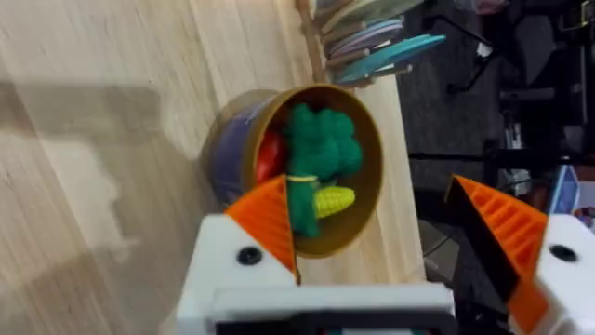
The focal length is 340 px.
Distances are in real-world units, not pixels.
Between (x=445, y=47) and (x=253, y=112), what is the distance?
7.475 feet

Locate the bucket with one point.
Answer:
(360, 137)

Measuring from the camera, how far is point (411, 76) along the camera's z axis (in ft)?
6.425

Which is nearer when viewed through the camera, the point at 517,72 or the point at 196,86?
the point at 196,86

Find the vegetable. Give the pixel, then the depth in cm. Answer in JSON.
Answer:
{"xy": [320, 140], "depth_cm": 26.8}

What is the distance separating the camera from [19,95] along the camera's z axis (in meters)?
0.223

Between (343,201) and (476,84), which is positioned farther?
(476,84)

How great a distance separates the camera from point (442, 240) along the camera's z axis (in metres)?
2.089

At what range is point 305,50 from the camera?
1.214 feet

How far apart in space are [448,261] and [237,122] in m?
2.220

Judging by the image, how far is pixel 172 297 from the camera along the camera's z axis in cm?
29.6

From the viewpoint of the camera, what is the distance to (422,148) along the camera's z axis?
6.860 ft

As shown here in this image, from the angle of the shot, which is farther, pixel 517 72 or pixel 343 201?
pixel 517 72

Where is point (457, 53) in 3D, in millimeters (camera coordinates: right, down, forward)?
(1096, -789, 2278)

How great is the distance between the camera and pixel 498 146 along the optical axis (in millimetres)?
2701

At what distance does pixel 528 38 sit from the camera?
1.852 m

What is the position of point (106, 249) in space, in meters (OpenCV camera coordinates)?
(-0.146, 0.061, 0.262)

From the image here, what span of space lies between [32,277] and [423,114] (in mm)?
2109

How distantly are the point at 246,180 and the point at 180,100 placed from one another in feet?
0.359
